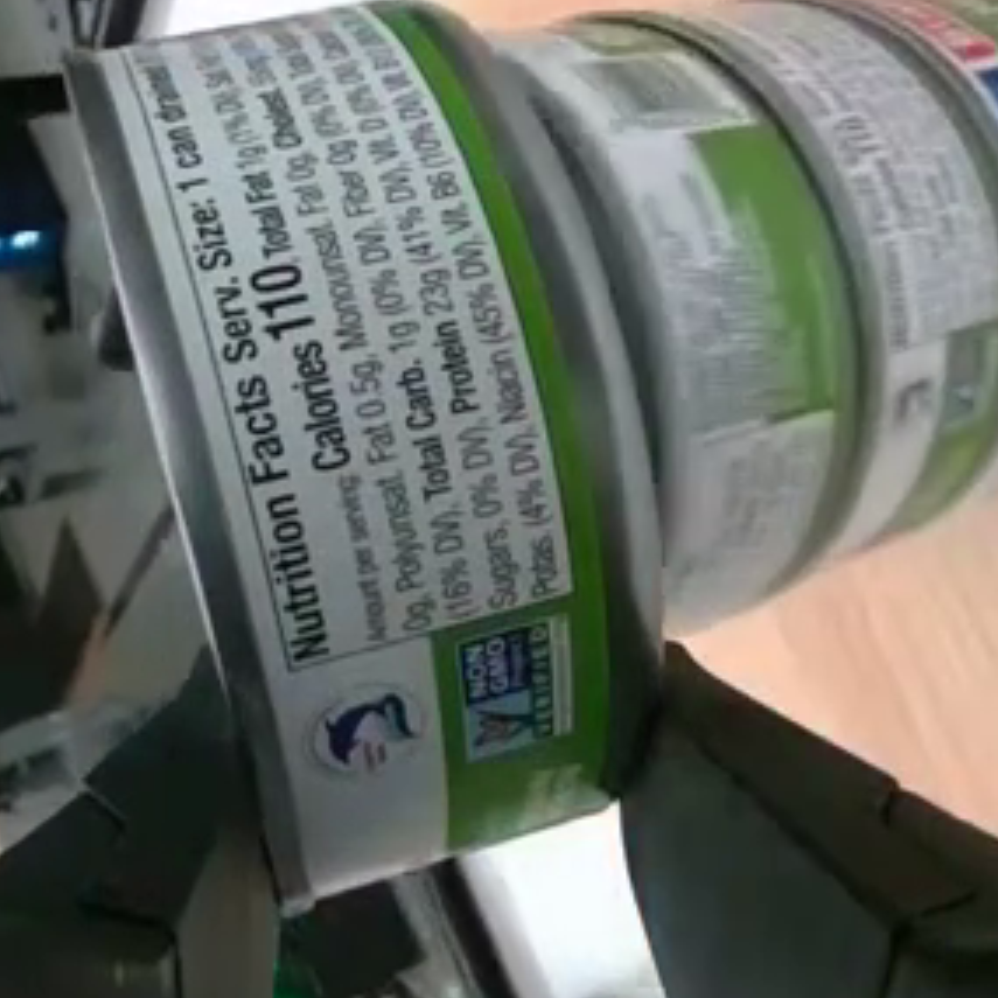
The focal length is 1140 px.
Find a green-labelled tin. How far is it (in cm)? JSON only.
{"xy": [716, 236], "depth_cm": 11.0}
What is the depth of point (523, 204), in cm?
8.9
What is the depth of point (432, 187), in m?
0.09
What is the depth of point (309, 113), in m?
0.09
